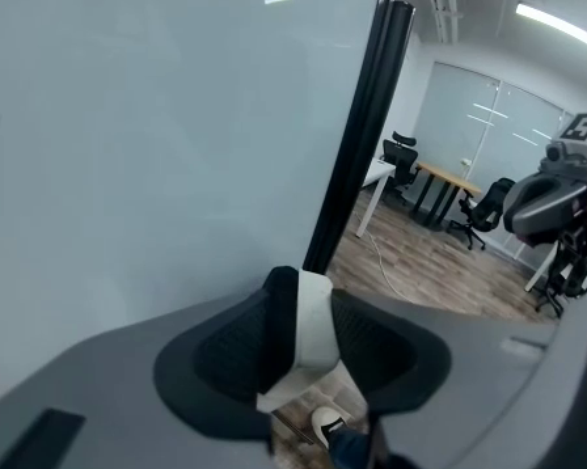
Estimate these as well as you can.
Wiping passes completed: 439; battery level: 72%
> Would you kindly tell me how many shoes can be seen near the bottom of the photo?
One shoe can be seen.
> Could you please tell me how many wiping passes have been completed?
439 passes
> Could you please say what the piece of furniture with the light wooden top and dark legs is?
A table or desk
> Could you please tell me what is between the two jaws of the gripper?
A black and white block-shaped object is between the gripper's jaws.
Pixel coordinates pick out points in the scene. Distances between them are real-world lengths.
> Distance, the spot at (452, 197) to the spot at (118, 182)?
~10.8 feet
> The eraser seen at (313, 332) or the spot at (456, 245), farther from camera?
the spot at (456, 245)
